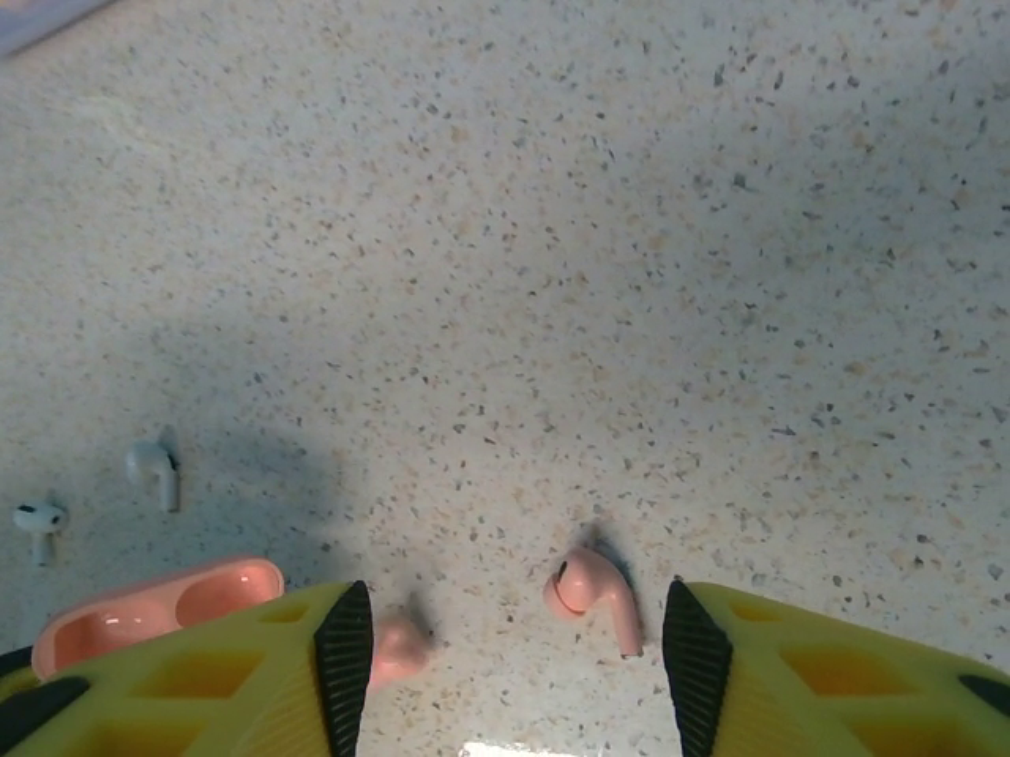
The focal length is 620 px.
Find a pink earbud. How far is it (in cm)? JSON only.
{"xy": [398, 655], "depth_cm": 18.9}
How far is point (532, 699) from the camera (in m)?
0.182
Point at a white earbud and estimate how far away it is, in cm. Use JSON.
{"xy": [149, 461], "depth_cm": 26.1}
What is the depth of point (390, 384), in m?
0.216
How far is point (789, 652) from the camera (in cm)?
6.8
